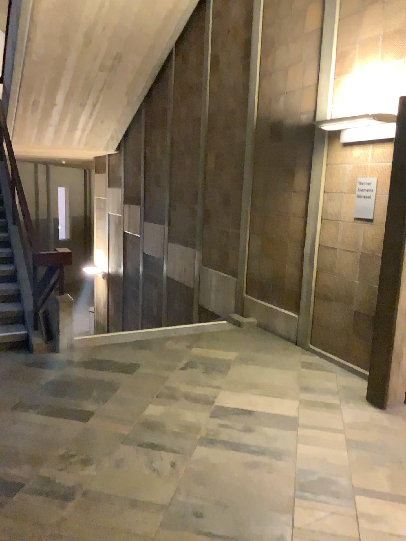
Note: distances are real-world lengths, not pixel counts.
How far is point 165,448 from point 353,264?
231 cm

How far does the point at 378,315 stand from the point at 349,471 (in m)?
1.20

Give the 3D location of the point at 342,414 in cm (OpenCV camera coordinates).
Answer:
(100, 107, 320)

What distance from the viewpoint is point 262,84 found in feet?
16.1

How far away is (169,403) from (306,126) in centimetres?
292

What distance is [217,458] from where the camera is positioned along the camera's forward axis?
2.61 m

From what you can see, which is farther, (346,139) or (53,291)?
(53,291)

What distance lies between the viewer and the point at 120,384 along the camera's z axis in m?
3.51

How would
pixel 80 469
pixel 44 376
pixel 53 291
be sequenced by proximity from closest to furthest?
pixel 80 469
pixel 44 376
pixel 53 291

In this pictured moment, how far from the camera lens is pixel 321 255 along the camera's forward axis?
4.34 m

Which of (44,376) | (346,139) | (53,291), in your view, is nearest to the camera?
(44,376)

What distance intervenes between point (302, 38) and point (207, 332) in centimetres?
315

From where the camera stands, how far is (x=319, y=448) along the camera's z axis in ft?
9.07

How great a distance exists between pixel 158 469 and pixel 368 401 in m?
1.74

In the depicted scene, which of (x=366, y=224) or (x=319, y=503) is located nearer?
(x=319, y=503)

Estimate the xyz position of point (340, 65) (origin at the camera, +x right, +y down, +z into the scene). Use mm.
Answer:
(1225, -1764, 3986)

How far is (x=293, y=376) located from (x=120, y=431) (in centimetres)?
163

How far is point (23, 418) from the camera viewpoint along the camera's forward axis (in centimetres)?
296

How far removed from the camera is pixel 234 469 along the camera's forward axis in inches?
99.1

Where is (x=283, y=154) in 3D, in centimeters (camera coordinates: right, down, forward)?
(86, -117, 477)

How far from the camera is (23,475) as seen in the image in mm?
2393

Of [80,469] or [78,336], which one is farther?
[78,336]

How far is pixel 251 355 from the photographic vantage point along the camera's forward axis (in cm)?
429
